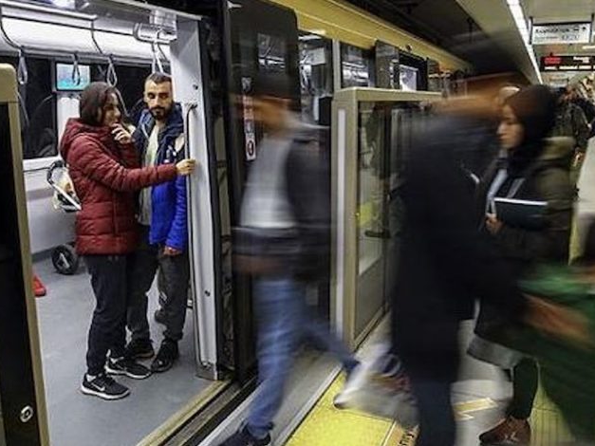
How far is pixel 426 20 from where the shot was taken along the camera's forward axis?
34.1ft

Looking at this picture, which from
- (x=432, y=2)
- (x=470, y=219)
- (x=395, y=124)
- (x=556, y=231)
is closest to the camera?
(x=470, y=219)

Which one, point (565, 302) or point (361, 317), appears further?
point (361, 317)

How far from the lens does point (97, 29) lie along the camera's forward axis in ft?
13.5

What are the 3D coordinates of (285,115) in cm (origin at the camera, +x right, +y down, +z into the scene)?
(-5, -43, 242)

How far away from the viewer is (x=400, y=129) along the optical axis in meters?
4.16

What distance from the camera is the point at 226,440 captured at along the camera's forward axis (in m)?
2.53

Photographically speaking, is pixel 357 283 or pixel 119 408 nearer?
pixel 119 408

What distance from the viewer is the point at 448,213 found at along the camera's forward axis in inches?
62.5

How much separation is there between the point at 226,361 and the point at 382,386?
1022mm

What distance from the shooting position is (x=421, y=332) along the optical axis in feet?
5.77

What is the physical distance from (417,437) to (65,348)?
7.81ft

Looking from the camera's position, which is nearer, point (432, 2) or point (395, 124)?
point (395, 124)

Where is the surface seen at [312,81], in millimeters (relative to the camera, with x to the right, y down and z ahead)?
(103, -962, 4148)

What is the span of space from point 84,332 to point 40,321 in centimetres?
41

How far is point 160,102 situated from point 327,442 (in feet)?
5.73

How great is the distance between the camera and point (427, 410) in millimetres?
1861

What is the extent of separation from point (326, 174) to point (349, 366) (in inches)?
40.9

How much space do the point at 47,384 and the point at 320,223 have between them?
1.73 meters

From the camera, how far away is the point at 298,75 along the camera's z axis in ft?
10.5

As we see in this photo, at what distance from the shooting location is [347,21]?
469 centimetres

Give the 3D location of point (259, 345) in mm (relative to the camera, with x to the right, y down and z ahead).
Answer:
(-168, 545, 2714)

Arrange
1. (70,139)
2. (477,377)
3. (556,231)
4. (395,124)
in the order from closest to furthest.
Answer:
(556,231) → (70,139) → (477,377) → (395,124)
